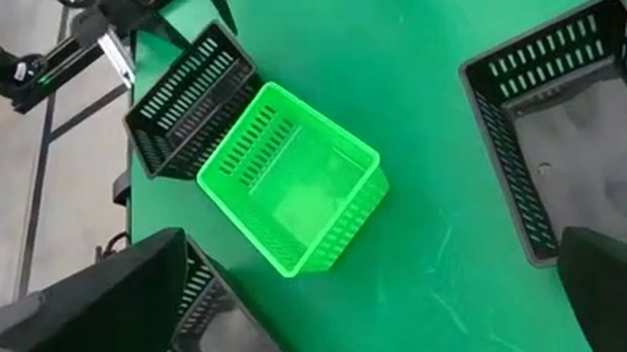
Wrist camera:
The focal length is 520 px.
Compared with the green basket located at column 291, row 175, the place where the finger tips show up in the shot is lower.
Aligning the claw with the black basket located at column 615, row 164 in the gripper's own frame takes 0.178 meters right and 0.063 meters down.
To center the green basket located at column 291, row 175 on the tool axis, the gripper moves 0.041 meters left and 0.125 meters down.
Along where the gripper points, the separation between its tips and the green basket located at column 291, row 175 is 0.348 meters.
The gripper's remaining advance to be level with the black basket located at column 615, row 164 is 0.214 meters.
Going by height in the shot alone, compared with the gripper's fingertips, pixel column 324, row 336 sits lower.
